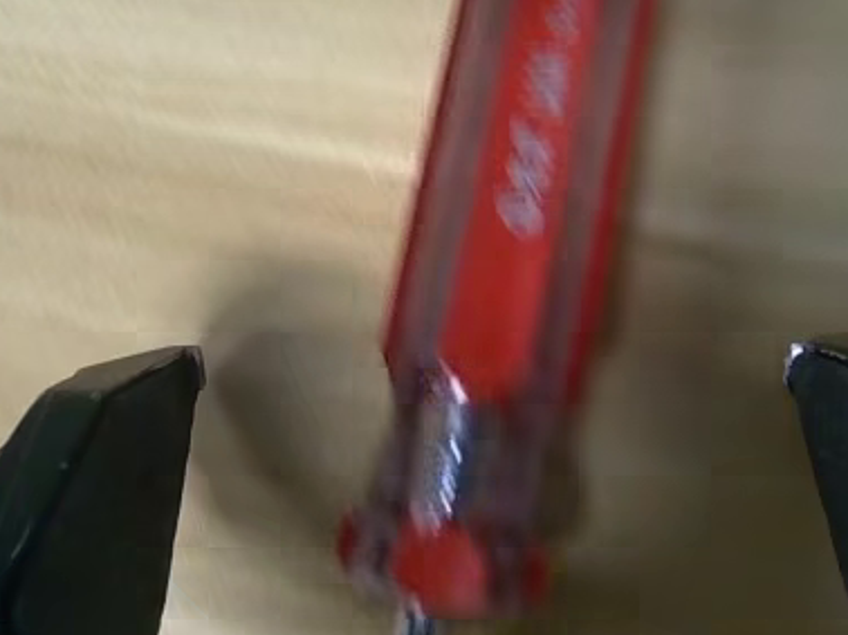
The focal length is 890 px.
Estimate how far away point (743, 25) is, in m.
0.110
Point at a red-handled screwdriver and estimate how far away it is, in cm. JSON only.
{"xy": [496, 308], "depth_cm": 9.0}
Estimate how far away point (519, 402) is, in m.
0.090
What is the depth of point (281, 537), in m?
0.105
